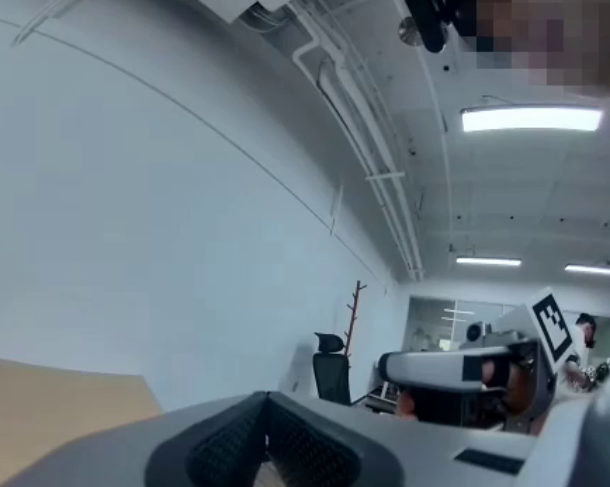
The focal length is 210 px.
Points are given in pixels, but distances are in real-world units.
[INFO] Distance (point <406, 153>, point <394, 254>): 2.08 m
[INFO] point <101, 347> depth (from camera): 0.55 m
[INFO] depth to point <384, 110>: 1.95 m
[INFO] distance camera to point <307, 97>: 2.03 m
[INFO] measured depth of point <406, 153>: 3.04 m
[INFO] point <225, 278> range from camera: 1.12 m
